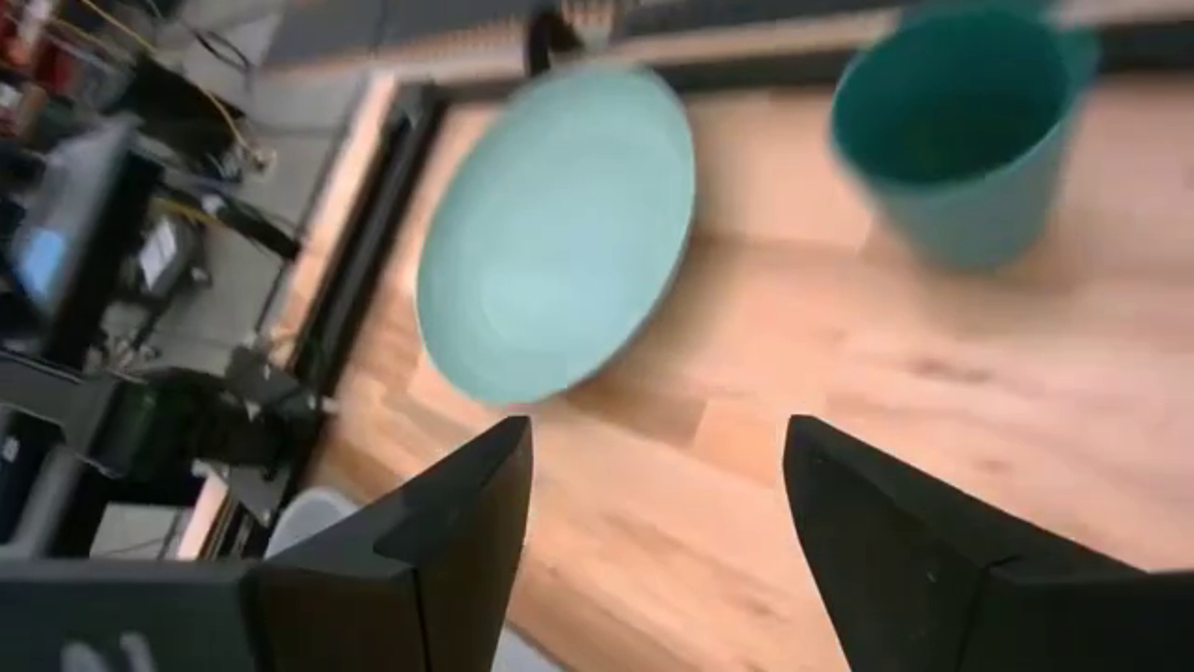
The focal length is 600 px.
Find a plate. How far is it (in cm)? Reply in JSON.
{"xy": [556, 236], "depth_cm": 46.2}
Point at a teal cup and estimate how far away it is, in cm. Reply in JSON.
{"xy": [959, 94], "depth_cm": 24.7}
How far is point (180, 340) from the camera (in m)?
2.948
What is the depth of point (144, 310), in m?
3.021
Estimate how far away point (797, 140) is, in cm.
35.4
